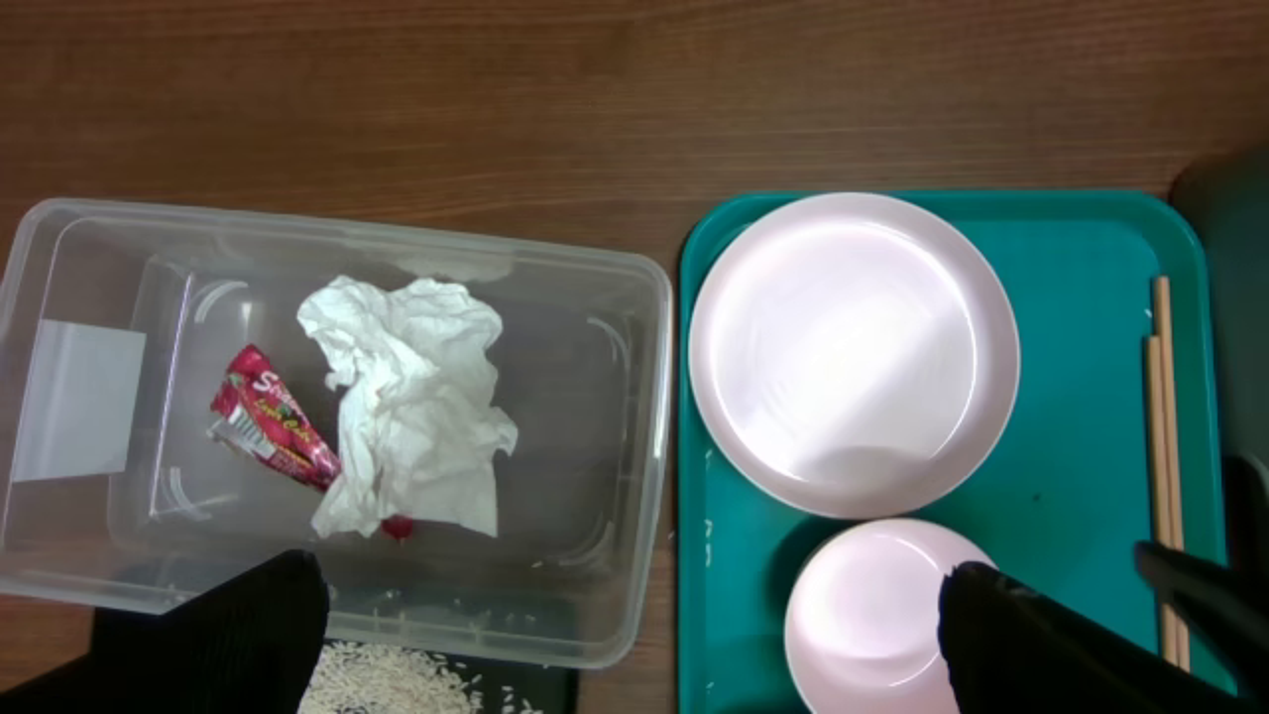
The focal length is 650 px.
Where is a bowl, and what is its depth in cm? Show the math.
Location: (853, 338)
Endpoints: (689, 357), (1018, 357)
Size in the image = 1018 − 689 = 329 px
True size ≈ 18.7 cm
Distance = focal length × true size ÷ size in the image = 650 × 18.7 ÷ 329 = 36.9 cm
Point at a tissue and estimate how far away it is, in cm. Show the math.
Location: (403, 338)
Endpoints: (401, 290), (417, 518)
Size in the image = √((417 − 401)² + (518 − 290)²) = 229 px
True size ≈ 12.7 cm
Distance = focal length × true size ÷ size in the image = 650 × 12.7 ÷ 229 = 36.0 cm
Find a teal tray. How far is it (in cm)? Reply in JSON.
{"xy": [1051, 506], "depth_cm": 37.3}
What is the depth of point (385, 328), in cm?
33.8
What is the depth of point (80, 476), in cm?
34.1
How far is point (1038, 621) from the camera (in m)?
0.074
